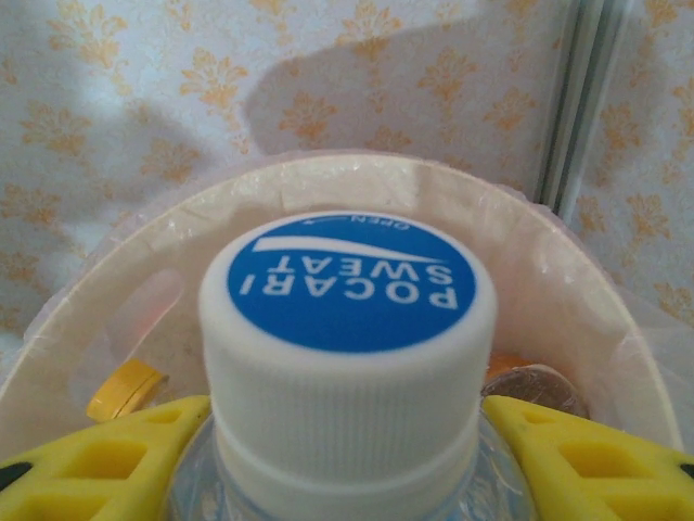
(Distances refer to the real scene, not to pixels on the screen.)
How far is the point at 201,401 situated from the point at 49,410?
162 millimetres

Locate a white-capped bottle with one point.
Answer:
(347, 326)

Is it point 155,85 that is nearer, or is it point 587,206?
point 155,85

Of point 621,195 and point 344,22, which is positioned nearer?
point 344,22

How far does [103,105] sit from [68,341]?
0.799 ft

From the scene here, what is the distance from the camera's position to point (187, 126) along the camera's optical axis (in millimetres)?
393

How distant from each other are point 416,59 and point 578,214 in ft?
0.98

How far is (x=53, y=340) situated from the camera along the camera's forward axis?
0.665ft

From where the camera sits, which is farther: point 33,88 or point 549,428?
point 33,88

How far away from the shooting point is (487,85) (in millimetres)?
436

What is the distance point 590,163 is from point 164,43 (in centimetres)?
45.4

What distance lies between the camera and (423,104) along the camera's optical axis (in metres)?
0.43

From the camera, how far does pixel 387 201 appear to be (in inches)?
9.25

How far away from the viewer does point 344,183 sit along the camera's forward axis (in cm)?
22.8

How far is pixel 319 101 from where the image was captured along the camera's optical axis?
1.334ft

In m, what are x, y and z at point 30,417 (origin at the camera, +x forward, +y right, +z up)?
(0.189, -0.144, -0.072)

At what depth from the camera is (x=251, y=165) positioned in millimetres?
439

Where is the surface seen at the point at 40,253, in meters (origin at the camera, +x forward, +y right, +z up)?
(0.455, -0.337, 0.004)
